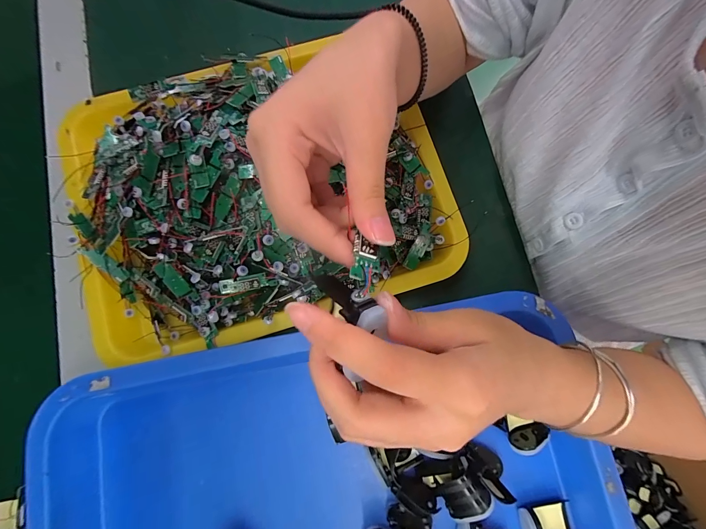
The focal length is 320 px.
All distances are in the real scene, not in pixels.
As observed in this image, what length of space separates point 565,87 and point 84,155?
396 millimetres

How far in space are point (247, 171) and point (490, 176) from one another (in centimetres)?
23.5

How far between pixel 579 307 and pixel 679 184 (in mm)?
131

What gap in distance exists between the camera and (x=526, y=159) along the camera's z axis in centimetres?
24.9

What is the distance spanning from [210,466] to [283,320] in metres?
0.150

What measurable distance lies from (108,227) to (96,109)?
5.07 inches

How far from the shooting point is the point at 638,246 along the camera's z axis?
0.197m

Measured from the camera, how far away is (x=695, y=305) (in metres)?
0.191

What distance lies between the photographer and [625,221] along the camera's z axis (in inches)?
7.91

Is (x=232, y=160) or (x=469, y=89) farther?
(x=469, y=89)

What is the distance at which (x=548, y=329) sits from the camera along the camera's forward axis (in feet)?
0.852

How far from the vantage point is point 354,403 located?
12.6 cm

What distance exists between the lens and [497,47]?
0.259 meters

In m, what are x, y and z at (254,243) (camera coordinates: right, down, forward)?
(-0.075, -0.017, 0.245)

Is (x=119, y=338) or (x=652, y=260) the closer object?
(x=652, y=260)

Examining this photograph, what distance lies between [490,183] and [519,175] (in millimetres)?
62

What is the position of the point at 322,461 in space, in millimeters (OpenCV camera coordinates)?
(-27, 177, 287)

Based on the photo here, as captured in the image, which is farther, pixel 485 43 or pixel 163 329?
pixel 163 329

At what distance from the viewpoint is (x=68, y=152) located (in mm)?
299

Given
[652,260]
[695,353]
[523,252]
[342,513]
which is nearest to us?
[652,260]

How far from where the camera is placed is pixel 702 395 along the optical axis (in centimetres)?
20.8

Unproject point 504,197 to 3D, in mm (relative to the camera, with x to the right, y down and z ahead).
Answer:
(151, -67, 318)

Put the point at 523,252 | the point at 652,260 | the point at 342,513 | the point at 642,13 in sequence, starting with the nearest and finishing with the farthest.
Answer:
the point at 642,13 → the point at 652,260 → the point at 342,513 → the point at 523,252
